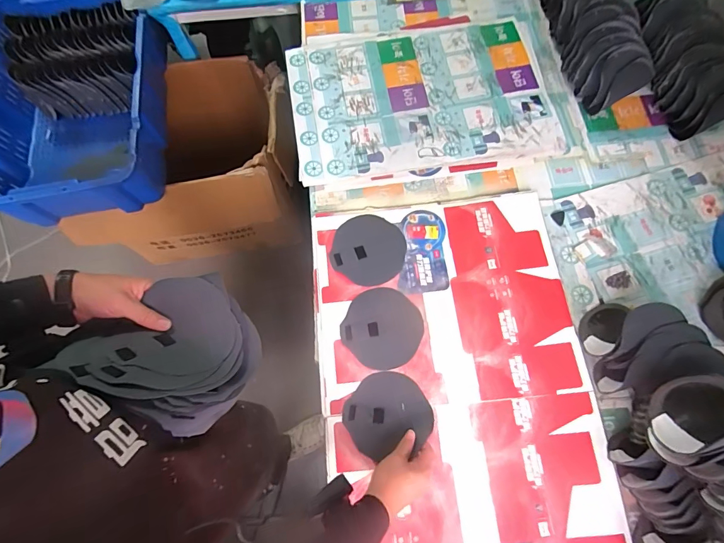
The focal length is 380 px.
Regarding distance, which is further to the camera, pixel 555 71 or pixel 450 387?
pixel 555 71

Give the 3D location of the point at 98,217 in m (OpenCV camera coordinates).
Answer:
(-0.753, -0.154, 1.080)

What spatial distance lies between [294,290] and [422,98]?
3.226 feet

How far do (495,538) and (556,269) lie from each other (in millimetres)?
485

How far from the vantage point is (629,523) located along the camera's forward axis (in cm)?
62.0

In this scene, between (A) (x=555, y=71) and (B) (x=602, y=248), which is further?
(A) (x=555, y=71)

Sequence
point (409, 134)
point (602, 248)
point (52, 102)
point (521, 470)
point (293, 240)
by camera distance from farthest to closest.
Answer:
point (293, 240) > point (52, 102) > point (409, 134) > point (602, 248) > point (521, 470)

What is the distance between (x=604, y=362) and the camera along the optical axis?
0.665m

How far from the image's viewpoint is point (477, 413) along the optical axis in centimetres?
66.4

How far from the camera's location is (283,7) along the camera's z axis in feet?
3.505

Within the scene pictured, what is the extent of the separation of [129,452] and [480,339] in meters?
0.565

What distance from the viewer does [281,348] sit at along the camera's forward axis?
1.600m

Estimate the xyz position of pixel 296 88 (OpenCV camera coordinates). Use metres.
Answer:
(-0.159, -0.445, 0.922)

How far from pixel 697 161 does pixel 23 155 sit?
5.682 feet

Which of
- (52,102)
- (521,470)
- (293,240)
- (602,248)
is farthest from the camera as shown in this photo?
(293,240)

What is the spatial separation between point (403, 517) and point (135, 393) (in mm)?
464

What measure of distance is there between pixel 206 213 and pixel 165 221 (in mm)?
127

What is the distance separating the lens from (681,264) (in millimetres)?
769

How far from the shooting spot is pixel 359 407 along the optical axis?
26.04 inches

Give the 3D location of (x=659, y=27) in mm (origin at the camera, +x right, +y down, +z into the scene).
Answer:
(702, -575, 893)

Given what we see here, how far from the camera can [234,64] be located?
1.194m

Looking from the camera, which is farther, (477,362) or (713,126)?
(713,126)

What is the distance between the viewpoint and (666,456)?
0.527m
